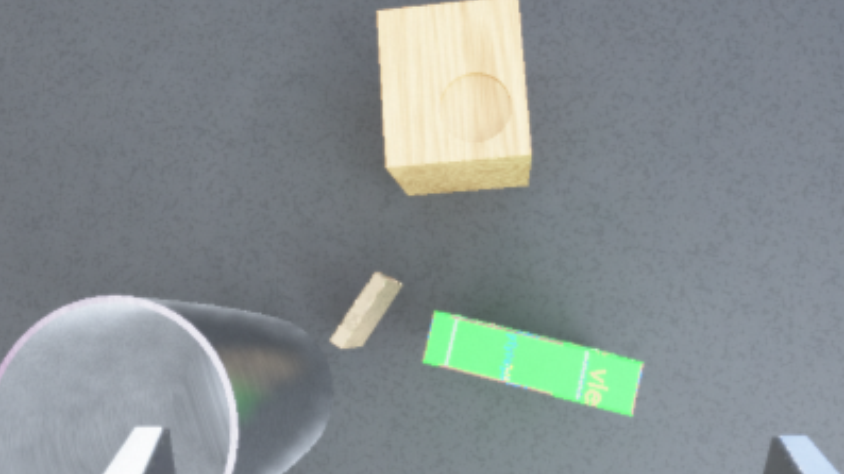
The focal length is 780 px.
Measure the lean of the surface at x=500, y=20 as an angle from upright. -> Roughly 90°.
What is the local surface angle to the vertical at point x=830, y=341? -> Roughly 90°.
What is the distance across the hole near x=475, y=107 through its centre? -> Roughly 3.1 centimetres.
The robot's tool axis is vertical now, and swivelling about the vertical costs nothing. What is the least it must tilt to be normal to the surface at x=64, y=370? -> Roughly 89°.
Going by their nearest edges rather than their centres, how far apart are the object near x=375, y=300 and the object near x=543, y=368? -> Roughly 3.2 centimetres.
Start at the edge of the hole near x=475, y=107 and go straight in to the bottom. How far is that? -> Roughly 0.4 centimetres.
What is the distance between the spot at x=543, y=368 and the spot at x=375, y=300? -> Roughly 11.2 centimetres.
